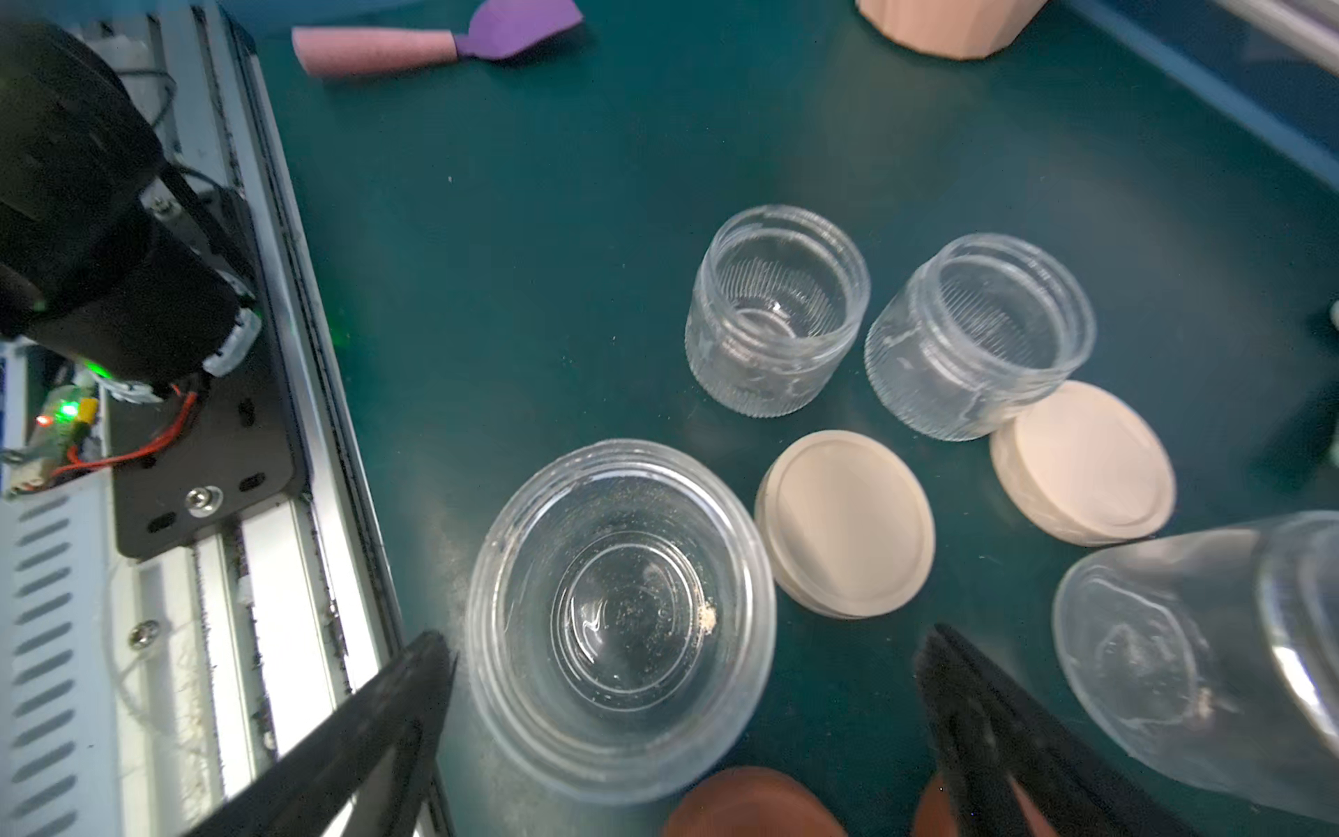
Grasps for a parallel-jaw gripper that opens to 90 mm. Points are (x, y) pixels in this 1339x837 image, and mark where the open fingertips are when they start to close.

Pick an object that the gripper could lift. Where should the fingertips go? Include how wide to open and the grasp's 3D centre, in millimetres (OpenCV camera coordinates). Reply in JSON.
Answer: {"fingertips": [[687, 282], [854, 356]], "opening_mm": 90, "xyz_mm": [50, -35, 237]}

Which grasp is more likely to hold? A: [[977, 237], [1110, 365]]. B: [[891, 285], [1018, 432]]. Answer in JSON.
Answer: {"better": "B", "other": "slips"}

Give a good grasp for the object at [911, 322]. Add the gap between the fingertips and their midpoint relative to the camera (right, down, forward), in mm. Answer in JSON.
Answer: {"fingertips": [[900, 279], [1043, 412]], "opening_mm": 90, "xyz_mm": [151, -23, 239]}

